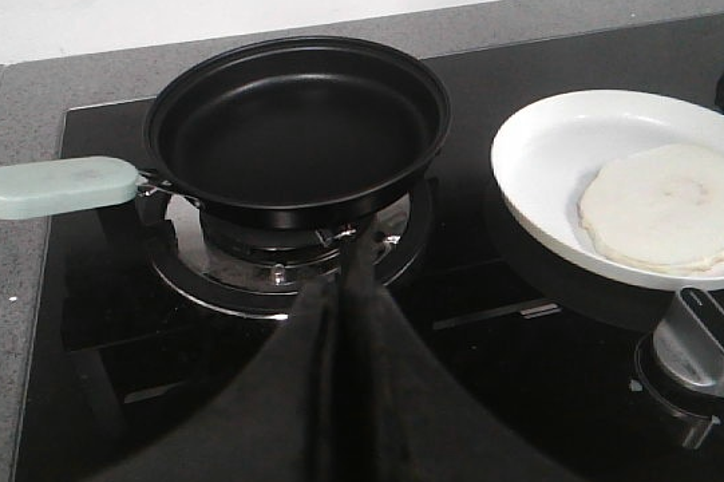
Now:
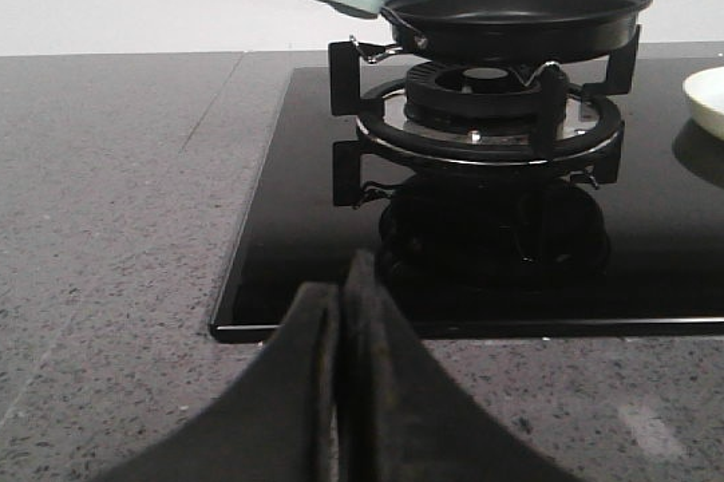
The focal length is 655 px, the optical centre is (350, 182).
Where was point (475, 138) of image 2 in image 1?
[278, 275]
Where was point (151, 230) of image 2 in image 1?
out of view
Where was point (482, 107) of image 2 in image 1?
[281, 239]
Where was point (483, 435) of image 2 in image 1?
on the gripper
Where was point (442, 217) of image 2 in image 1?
hidden
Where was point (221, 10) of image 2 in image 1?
out of view
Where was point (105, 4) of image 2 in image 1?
out of view
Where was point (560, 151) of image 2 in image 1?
hidden
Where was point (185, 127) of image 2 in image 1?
out of view
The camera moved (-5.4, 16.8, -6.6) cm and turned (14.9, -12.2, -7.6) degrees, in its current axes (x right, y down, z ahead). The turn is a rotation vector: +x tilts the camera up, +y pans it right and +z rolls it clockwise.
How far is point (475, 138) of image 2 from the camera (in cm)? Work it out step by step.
Same point in image 1: (278, 275)
Lens distortion: small
With the camera's turn undone = (278, 275) rotated by (-14.9, 12.2, 7.6) degrees = (394, 457)
Disparity in y = 457 - 138 = 319 px
Pixels from centre = 457 - 182 = 275 px
Depth = (focal length * move down - pixels from centre * move ahead) / disparity = (655 * 16.8 - 275 * (-6.6)) / 319 = (11004 - (-1815)) / 319 = 12819 / 319 = 40.2 cm
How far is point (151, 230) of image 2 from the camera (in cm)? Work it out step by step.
Same point in image 1: out of view, so can't triangulate
Depth: about 33.2 cm
